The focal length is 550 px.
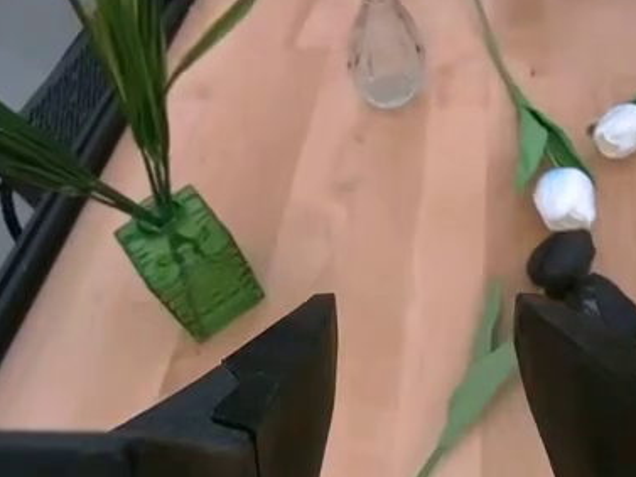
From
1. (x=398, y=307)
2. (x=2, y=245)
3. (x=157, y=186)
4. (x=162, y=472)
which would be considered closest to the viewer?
(x=162, y=472)

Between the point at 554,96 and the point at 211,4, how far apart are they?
0.365 m

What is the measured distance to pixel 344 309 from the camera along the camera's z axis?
1.130ft

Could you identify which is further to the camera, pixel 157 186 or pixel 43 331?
pixel 43 331

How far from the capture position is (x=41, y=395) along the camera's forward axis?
1.157 feet

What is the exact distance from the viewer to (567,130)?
392 mm

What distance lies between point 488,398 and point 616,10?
0.386 meters

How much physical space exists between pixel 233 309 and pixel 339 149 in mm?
153

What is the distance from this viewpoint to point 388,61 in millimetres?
402

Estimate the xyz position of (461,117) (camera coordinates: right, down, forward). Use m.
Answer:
(0.114, -0.096, 0.420)

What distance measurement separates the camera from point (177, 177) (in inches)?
17.26

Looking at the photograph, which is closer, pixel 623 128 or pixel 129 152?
pixel 623 128

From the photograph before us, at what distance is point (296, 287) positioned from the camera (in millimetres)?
361

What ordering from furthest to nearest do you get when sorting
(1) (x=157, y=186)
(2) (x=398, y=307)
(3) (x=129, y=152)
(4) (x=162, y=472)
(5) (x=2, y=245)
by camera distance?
(5) (x=2, y=245) > (3) (x=129, y=152) > (2) (x=398, y=307) > (1) (x=157, y=186) > (4) (x=162, y=472)

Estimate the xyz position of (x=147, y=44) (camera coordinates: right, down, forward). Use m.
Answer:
(-0.075, -0.087, 0.253)

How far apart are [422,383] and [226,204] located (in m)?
0.196

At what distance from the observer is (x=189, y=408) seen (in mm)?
65

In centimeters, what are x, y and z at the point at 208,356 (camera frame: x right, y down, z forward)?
(-6.6, 7.2, 34.4)

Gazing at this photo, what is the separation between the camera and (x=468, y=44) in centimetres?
46.9

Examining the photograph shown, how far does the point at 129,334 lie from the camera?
0.365 metres

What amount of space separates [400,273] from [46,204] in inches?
10.51

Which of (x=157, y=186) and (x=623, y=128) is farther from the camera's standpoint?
(x=623, y=128)

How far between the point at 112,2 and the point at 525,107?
11.42 inches
